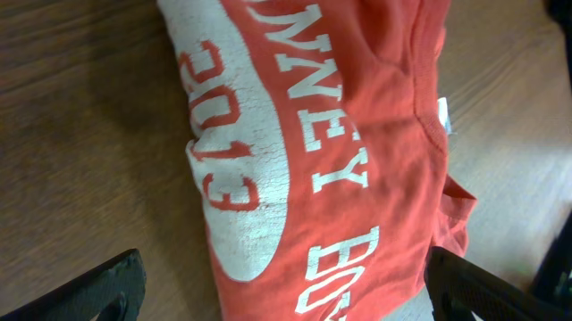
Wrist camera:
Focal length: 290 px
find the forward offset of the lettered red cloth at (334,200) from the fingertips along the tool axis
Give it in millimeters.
Something like 47 millimeters.
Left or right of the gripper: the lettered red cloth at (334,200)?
I'd say right.
